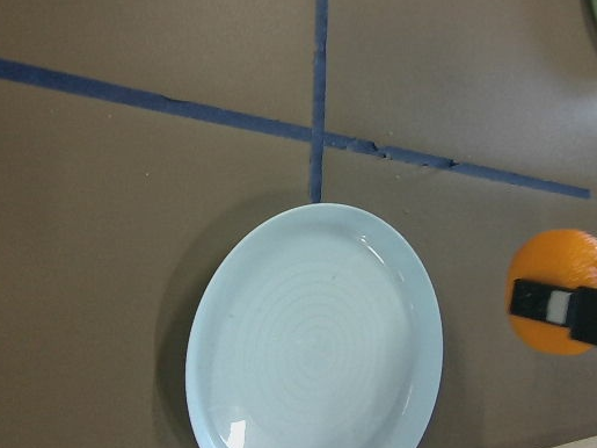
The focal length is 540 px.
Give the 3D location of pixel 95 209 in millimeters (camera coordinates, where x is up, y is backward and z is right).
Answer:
(8, -285, -105)

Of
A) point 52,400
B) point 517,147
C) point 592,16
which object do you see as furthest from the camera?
point 592,16

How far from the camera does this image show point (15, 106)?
0.880 feet

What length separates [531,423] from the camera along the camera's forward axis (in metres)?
0.456

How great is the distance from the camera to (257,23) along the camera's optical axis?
34.1cm

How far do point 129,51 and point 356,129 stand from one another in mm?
158

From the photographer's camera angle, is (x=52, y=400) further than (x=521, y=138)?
No

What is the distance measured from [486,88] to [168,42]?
27.4 centimetres

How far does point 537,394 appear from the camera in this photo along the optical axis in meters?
0.462

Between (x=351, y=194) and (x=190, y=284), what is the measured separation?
129mm

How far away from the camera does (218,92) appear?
0.325 m

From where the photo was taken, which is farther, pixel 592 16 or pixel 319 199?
pixel 592 16

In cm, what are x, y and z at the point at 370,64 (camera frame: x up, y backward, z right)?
(11.6, -38.7, 5.2)

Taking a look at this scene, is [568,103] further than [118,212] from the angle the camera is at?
Yes

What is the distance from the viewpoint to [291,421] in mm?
333

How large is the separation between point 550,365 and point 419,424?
0.581ft

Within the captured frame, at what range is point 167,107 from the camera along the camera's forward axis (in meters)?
0.308

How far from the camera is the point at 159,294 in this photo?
0.299 meters

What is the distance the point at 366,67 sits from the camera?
385 mm

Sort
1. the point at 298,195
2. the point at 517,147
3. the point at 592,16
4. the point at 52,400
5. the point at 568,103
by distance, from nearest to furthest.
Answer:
1. the point at 52,400
2. the point at 298,195
3. the point at 517,147
4. the point at 568,103
5. the point at 592,16

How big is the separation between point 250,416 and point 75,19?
23.9cm

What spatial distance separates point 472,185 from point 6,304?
1.108 feet

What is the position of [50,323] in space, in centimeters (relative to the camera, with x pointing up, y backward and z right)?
(-4.9, -27.1, -12.2)
